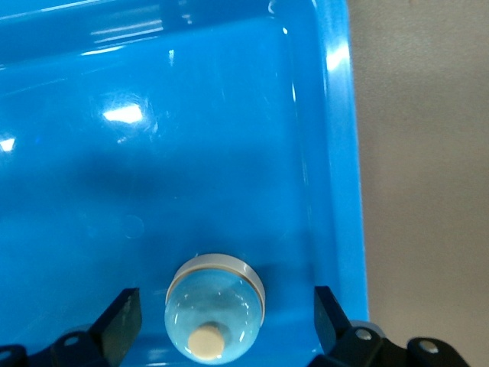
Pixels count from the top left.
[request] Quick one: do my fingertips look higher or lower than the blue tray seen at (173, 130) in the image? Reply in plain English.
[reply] In the image, the fingertips appear lower than the blue tray seen at (173, 130).
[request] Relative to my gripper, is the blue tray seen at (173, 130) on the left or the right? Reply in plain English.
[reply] Easy: left.
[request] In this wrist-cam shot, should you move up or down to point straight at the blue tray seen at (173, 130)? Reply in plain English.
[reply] The gripper should go up.
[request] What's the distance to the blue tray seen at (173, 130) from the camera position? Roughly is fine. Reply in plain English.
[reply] Its depth is about 7 in.
